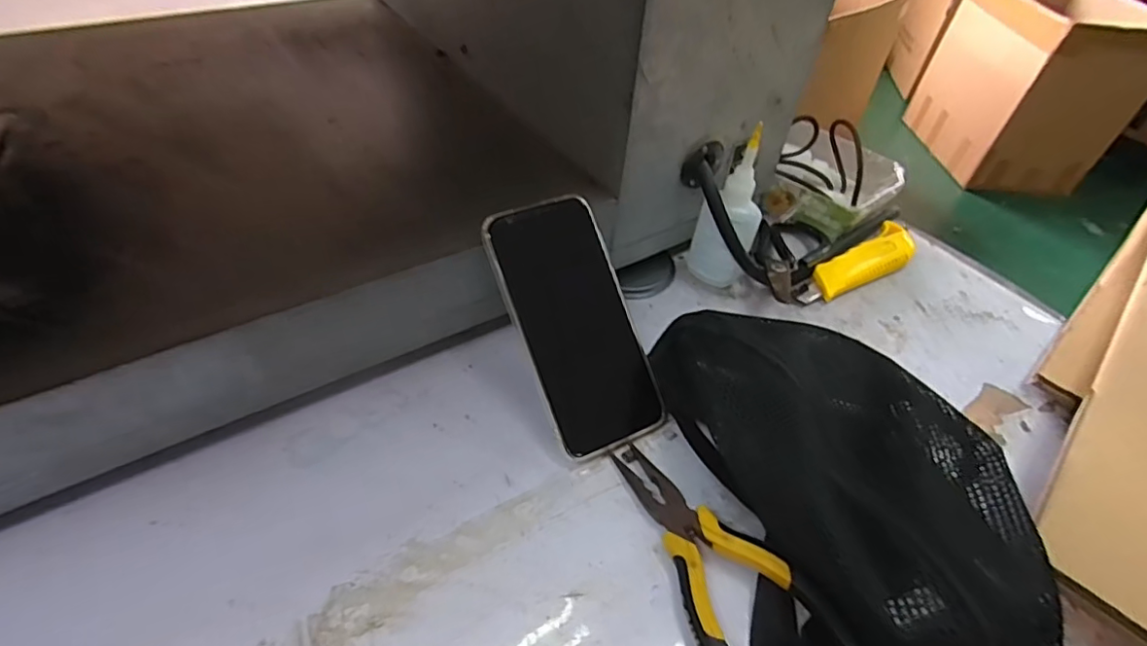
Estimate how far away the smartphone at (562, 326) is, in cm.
36.4
